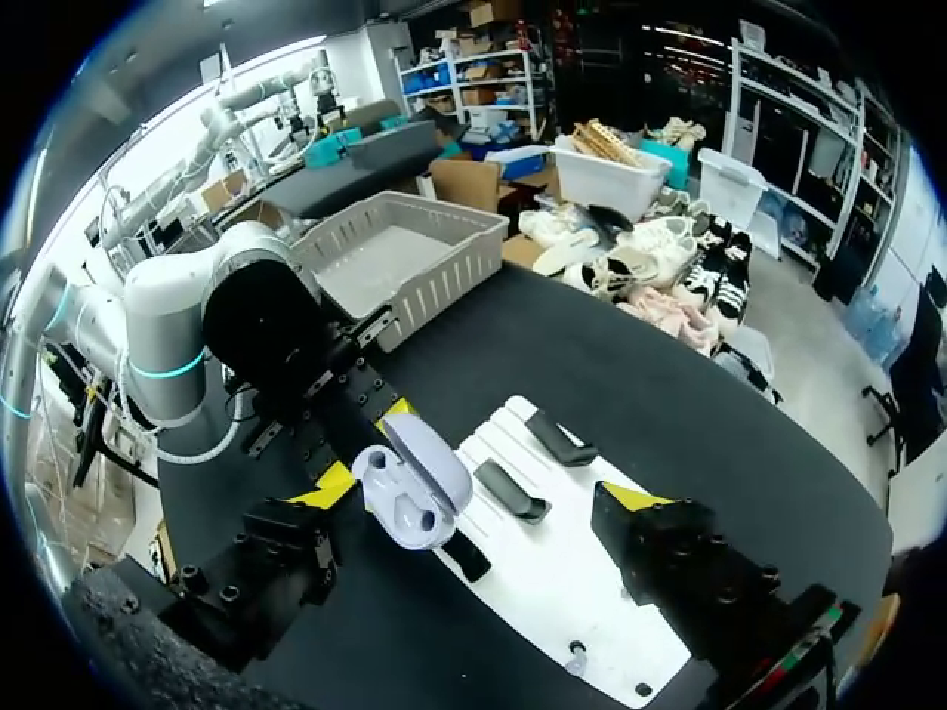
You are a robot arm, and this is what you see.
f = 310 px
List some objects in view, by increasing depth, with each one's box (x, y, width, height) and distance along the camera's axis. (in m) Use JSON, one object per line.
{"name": "white plastic board", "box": [435, 396, 255, 313], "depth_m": 0.201}
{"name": "gray plastic crate", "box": [293, 192, 216, 160], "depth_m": 0.513}
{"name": "black and white sneaker", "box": [706, 257, 44, 82], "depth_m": 0.582}
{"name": "black and white sneaker", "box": [672, 244, 57, 67], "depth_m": 0.637}
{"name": "white shoe", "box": [562, 246, 96, 56], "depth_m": 0.658}
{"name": "blue plastic bin", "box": [639, 139, 52, 50], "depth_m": 0.904}
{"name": "white plastic bin", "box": [550, 136, 122, 86], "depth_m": 0.937}
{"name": "blue plastic bin", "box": [303, 129, 60, 40], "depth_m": 1.401}

